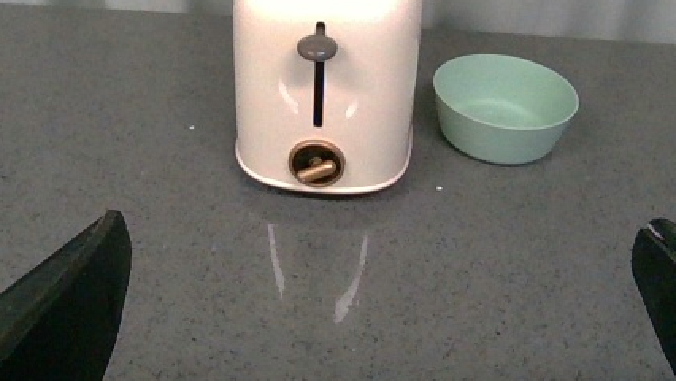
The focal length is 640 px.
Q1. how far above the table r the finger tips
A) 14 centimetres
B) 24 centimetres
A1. B

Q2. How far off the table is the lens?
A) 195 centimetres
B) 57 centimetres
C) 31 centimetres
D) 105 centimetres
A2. C

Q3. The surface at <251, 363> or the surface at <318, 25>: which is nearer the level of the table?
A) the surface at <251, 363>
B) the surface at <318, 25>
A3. A

